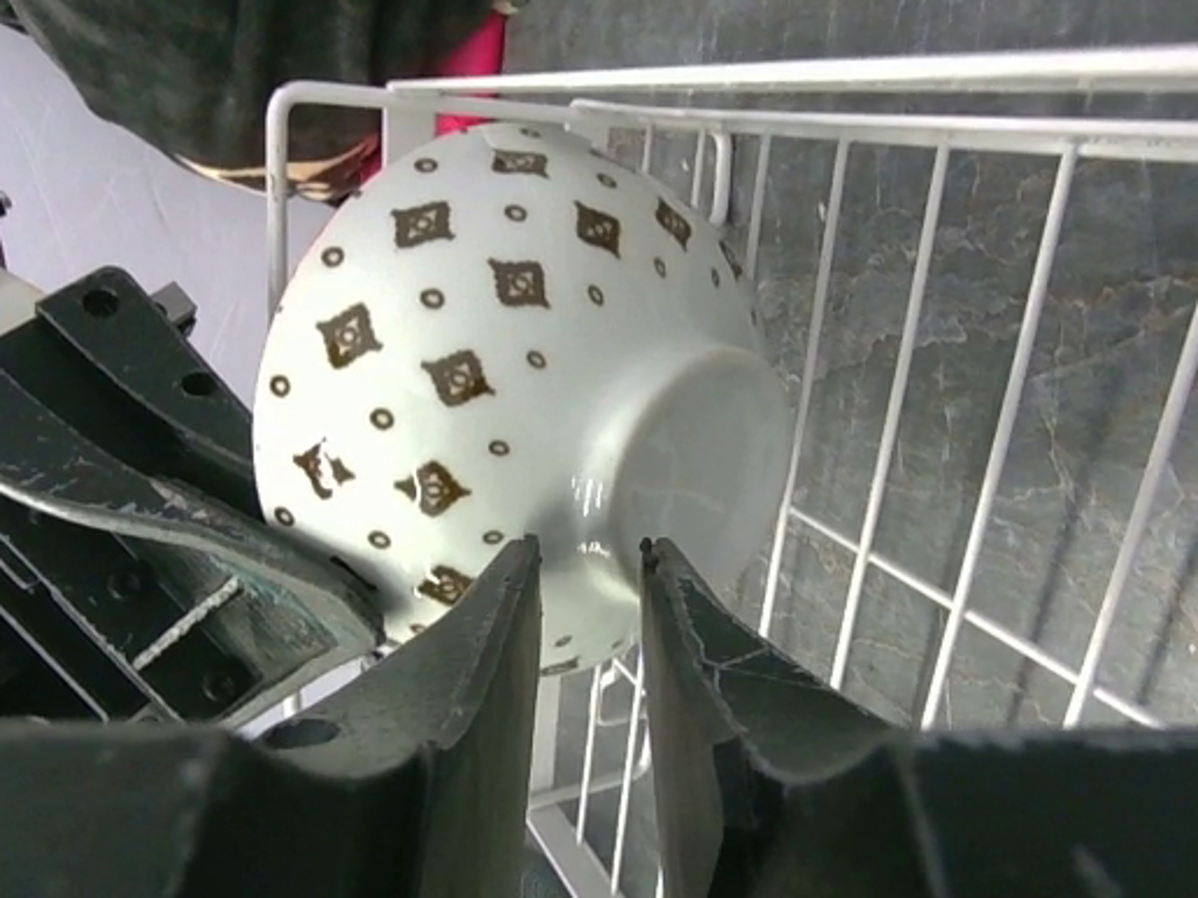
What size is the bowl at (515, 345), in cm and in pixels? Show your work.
True span ≈ 8.9 cm
Edges: (330, 222), (712, 583)
Span in pixels = √((712 − 330)² + (583 − 222)²) = 526 px
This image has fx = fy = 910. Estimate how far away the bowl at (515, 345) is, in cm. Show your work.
Depth = focal length × true span / span in pixels = 910 × 8.9 / 526 = 15.4 cm
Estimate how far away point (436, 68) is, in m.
0.43
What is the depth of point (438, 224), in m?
0.14
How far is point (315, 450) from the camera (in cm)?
15.0
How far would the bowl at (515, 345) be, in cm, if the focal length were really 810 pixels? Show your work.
Depth = focal length × true span / span in pixels = 810 × 8.9 / 526 = 13.7 cm
